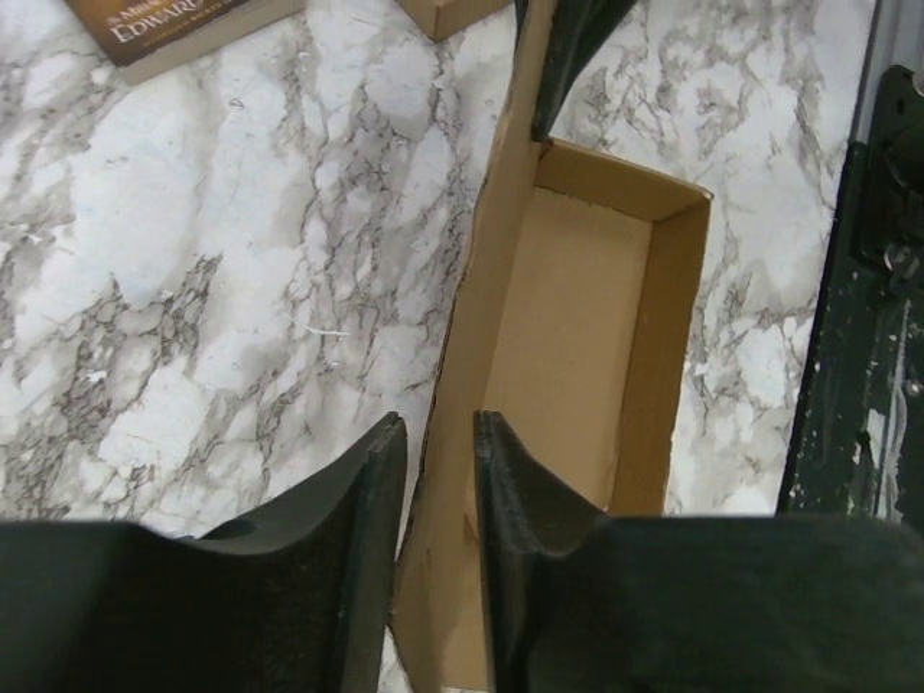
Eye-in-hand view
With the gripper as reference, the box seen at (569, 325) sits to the right.
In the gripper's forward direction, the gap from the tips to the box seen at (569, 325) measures 14 cm.
